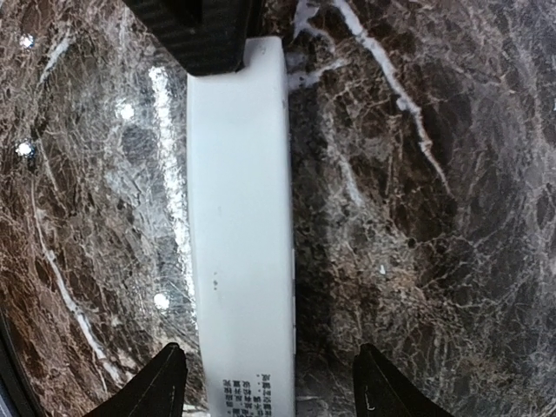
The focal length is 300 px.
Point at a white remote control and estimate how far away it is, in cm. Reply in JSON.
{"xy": [238, 147], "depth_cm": 7.8}
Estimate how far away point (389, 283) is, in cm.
10.0
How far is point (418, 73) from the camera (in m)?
0.10
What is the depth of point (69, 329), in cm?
11.8
